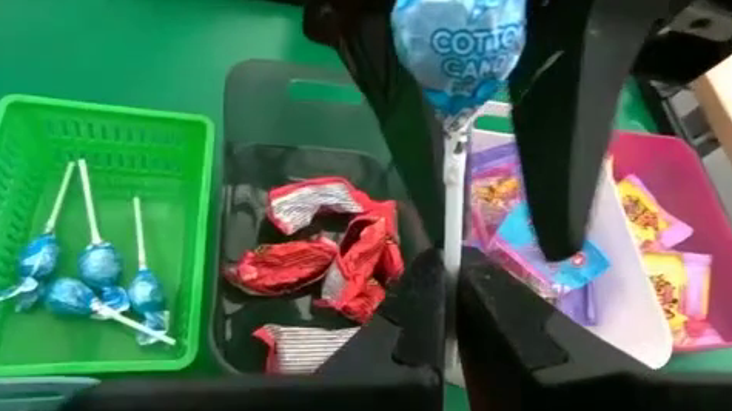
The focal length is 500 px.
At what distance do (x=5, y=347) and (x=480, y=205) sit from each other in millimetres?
309

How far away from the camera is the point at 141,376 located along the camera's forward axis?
24.5 centimetres

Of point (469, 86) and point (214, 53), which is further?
point (214, 53)

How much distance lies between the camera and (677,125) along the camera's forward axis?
53.9 cm

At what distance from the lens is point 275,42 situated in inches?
17.65

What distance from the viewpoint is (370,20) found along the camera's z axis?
0.128m

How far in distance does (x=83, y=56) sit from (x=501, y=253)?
343 mm

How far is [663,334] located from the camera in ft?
1.008

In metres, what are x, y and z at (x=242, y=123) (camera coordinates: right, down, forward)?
(-0.087, -0.058, 0.359)

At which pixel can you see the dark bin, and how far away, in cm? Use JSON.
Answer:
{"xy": [238, 90], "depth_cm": 32.7}

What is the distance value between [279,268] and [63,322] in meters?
0.121

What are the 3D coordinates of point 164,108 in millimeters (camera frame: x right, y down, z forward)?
(-150, -73, 381)

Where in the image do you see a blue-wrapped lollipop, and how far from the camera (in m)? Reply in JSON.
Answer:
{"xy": [461, 13], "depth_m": 0.066}

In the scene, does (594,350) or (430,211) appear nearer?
(594,350)

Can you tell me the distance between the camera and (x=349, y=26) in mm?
135

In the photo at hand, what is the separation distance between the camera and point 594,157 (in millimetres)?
107

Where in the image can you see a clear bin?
(629, 336)

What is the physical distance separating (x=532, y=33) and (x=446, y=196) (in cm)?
7.3

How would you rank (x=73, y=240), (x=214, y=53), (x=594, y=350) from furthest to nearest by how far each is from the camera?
(x=214, y=53)
(x=73, y=240)
(x=594, y=350)

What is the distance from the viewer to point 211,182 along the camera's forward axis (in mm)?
313
